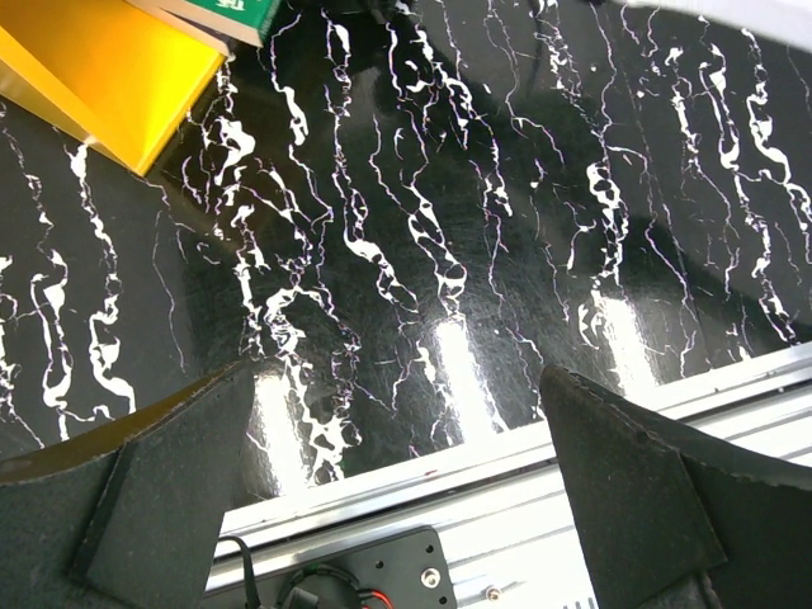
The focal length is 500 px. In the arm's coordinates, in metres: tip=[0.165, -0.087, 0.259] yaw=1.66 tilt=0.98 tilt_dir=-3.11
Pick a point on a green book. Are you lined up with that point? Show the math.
Green book: pixel (244, 19)
Where the gripper would land if it went straight down: (375, 367)
Offset right in the image ≈ -0.104 m
Offset up in the image ≈ 0.253 m
Image right, in the arm's axes = (cos(yaw), sin(yaw)) = (cos(1.66), sin(1.66)) = (-0.089, 0.996)
Image up, in the arm's axes = (-sin(yaw), cos(yaw)) = (-0.996, -0.089)
Move = offset right · image right + offset up · image up = -0.104 · (-0.089, 0.996) + 0.253 · (-0.996, -0.089) = (-0.243, -0.126) m
New position = tip + move = (0.165, -0.087) + (-0.243, -0.126) = (-0.078, -0.213) m
Length of the move = √((-0.243)² + (-0.126)²) = 0.274 m
Lined up (within 0.02 m)? 0.274 ≥ 0.02, so no
